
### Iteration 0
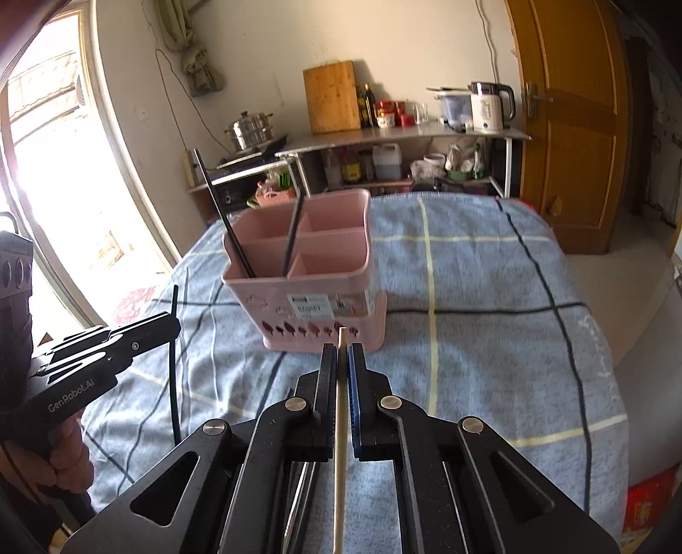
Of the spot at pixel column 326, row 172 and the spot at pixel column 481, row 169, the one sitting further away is the spot at pixel column 326, row 172.
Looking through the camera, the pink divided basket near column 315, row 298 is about 23 centimetres away.

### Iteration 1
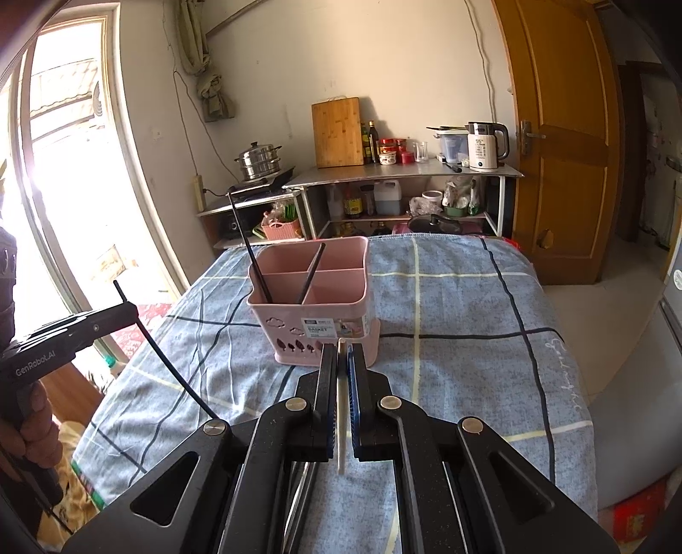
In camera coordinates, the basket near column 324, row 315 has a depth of 29 centimetres.

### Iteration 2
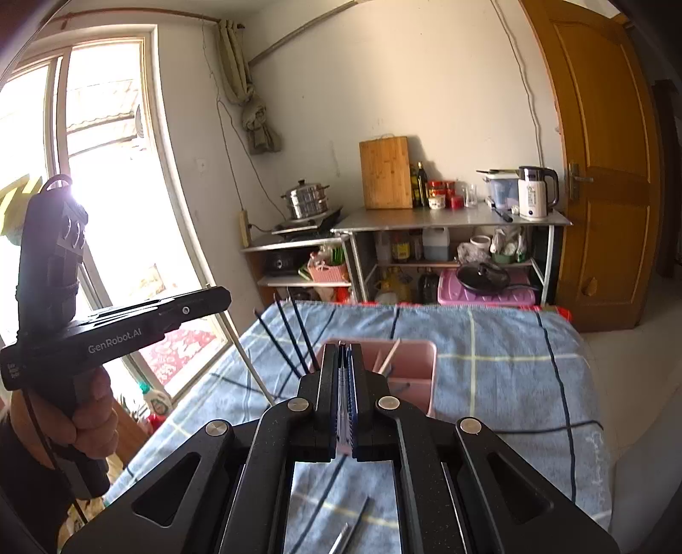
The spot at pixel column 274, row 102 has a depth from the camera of 150 centimetres.
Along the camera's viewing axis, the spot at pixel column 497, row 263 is 131 centimetres out.
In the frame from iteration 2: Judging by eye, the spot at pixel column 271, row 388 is 46 centimetres from the camera.

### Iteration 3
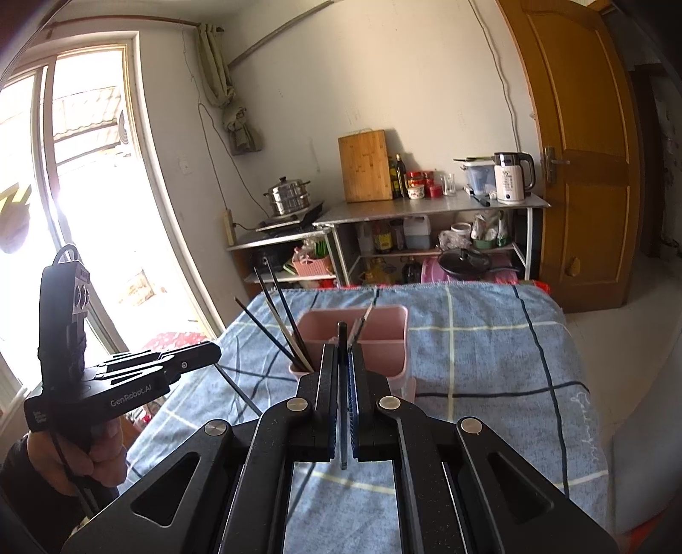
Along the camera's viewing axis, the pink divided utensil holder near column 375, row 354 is 32 centimetres out.
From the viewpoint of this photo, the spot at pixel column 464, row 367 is 37 centimetres away.
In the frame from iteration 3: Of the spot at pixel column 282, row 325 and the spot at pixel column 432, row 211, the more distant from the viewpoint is the spot at pixel column 432, row 211.
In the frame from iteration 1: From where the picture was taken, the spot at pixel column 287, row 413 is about 7 centimetres away.
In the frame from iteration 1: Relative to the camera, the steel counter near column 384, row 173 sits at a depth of 119 centimetres.
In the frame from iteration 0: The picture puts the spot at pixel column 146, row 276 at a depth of 216 centimetres.
